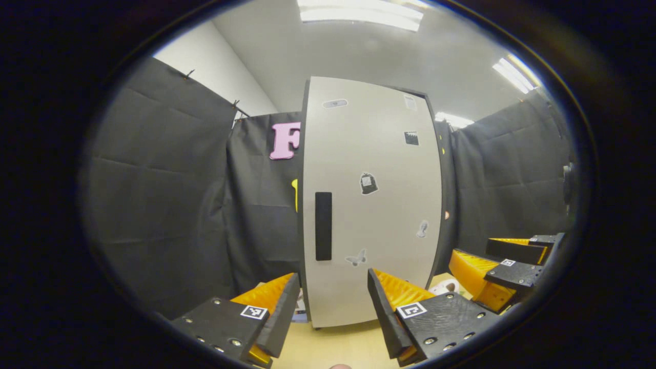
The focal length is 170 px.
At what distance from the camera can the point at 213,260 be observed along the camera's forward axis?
2.000 ft

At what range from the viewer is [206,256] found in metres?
0.607

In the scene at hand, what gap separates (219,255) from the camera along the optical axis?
0.625 m

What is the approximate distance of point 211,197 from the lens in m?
0.714

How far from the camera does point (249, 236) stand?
27.94 inches

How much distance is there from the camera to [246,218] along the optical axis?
0.721 metres

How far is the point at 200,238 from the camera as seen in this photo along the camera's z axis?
2.068 feet

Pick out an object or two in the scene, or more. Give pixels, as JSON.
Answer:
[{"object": "light wooden table", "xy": [332, 346]}]
